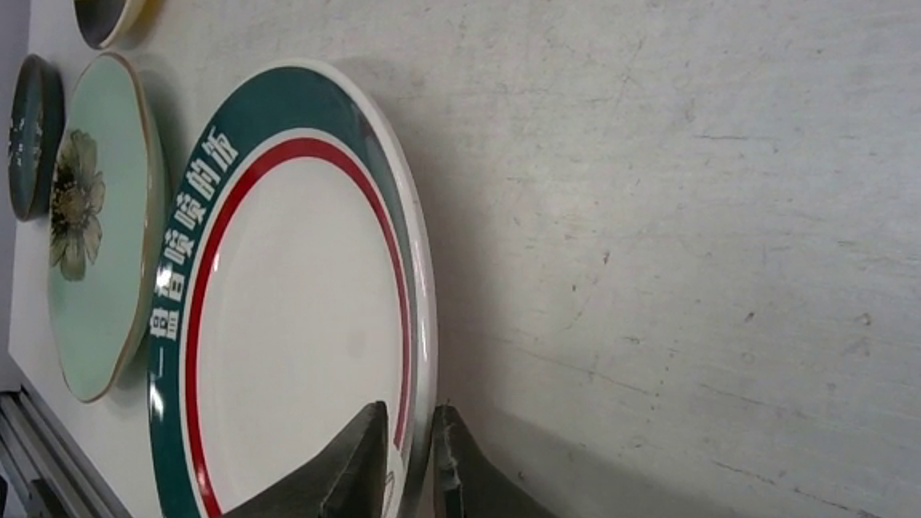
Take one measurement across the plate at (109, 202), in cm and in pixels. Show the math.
Physical size ≈ 18.8 cm
Opposite edges: (90, 401), (121, 58)
Size in the image = √((121 - 90)² + (401 - 58)²) = 344 px
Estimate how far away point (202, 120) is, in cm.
30.6
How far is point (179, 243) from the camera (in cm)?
27.3
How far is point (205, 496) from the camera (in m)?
0.257
